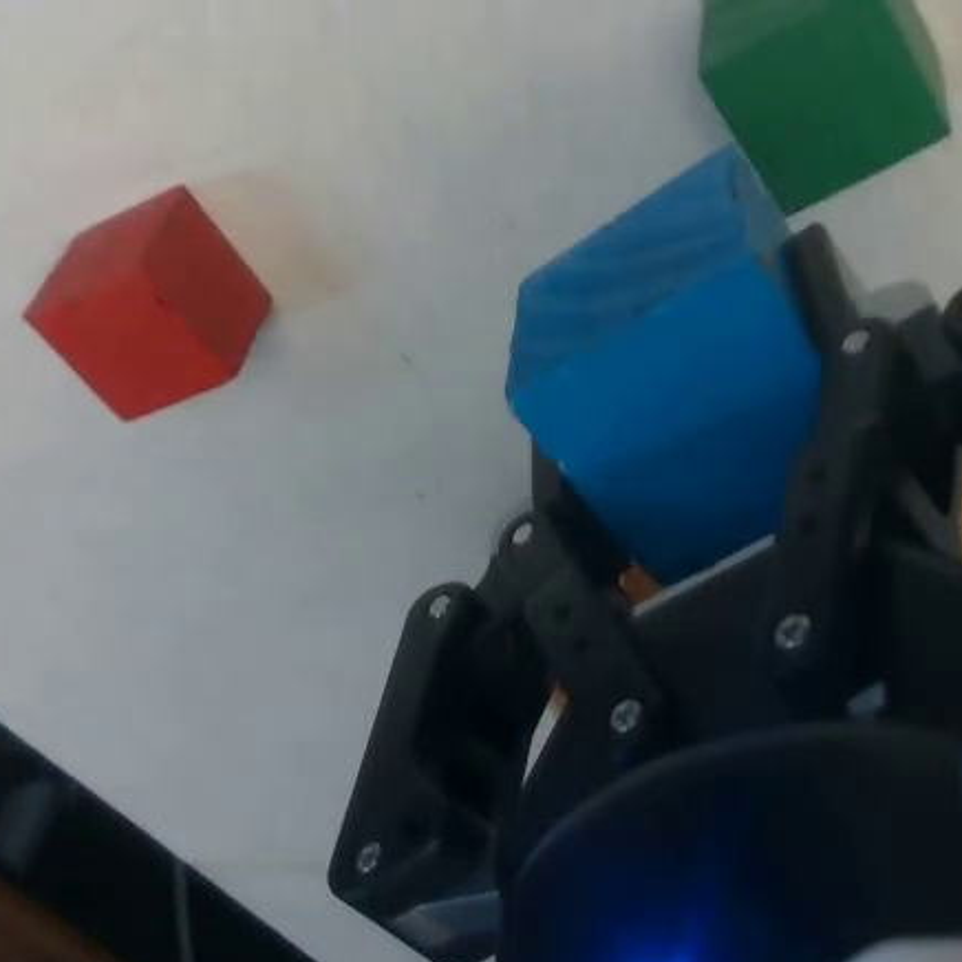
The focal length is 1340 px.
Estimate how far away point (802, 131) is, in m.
0.358
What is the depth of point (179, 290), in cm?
43.0
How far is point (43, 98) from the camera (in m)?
0.431
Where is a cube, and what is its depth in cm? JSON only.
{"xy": [153, 307], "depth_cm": 42.3}
